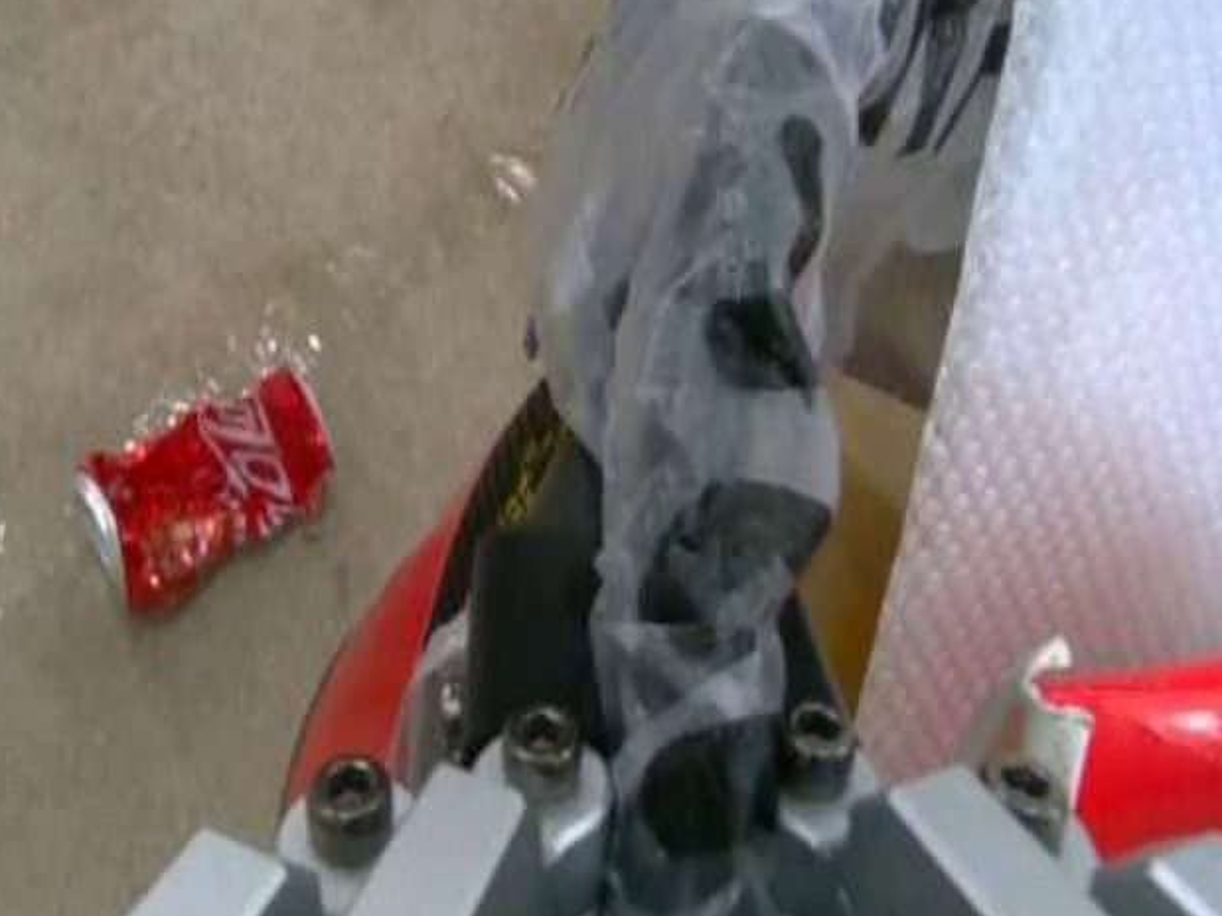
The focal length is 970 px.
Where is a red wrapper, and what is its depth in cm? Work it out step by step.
Position in the image: (214, 486)
Opposite edges: (95, 548), (327, 434)
Apparent size = sqrt((327 - 95)^2 + (548 - 434)^2) = 258 px
Actual size: about 12.1 cm
Depth = focal length * actual size / apparent size = 970 * 12.1 / 258 = 45.5 cm
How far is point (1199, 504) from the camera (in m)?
0.139
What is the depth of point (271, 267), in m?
0.593
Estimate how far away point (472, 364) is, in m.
0.619
